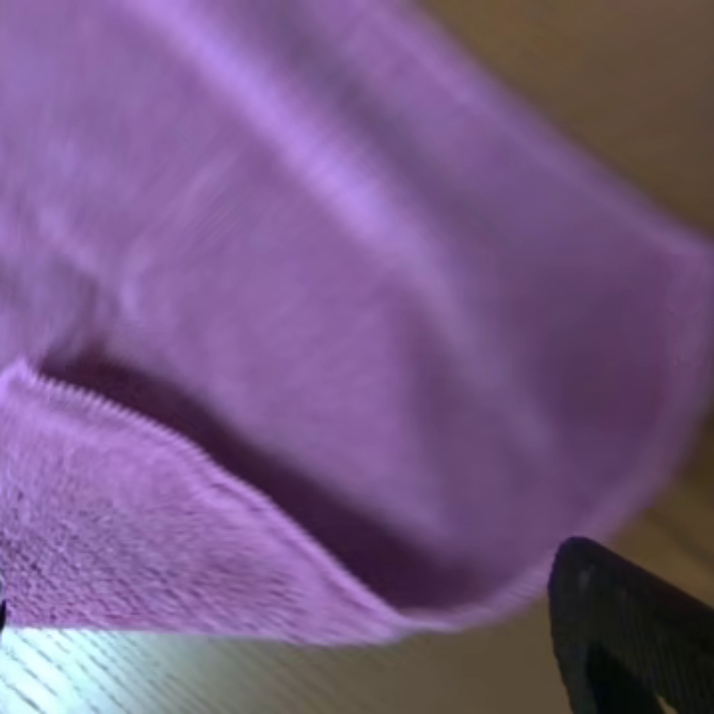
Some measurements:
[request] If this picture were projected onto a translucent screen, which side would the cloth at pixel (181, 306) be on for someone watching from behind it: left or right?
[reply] Right
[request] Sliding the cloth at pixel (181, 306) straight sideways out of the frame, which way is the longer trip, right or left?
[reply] Right
